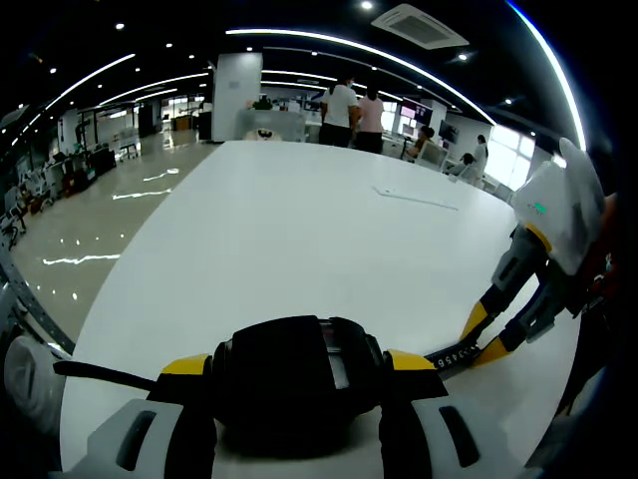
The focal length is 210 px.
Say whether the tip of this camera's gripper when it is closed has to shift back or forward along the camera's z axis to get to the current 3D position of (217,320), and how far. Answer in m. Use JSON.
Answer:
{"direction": "forward", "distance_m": 0.048}

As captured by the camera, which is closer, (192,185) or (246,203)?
(246,203)

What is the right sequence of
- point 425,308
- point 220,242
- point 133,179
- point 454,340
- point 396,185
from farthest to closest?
point 133,179
point 396,185
point 220,242
point 425,308
point 454,340

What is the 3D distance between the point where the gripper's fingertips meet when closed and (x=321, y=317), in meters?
0.068

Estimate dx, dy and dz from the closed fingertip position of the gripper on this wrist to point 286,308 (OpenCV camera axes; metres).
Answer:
(-0.023, -0.010, 0.070)

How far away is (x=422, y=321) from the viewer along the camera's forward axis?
0.623ft

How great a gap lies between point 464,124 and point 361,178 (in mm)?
6944

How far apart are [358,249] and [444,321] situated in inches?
5.59

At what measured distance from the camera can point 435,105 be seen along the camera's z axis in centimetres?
436.5

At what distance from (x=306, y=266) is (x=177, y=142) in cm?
569.0

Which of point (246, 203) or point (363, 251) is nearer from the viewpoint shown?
point (363, 251)

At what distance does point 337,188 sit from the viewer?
0.452 meters

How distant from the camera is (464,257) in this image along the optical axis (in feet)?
0.999

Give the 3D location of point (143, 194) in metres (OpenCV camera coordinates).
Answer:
(-2.141, -0.782, 2.064)

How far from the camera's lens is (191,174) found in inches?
17.22

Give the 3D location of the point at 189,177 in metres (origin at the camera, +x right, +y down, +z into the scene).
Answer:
(-0.277, -0.181, 0.419)

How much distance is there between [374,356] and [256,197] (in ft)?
1.104

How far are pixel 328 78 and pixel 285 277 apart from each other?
6.747 meters

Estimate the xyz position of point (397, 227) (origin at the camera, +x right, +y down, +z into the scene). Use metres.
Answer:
(0.154, -0.048, 0.346)

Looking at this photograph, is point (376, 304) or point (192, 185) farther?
point (192, 185)

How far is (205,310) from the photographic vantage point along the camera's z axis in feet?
0.553

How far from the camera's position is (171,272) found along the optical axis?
0.195m

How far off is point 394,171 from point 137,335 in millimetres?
860

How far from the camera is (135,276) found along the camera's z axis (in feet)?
0.584

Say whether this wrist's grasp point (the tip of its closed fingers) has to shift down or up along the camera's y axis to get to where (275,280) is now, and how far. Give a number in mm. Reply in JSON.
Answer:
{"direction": "up", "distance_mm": 32}

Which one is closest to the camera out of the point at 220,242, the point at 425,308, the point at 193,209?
the point at 425,308

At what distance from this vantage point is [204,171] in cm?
45.7
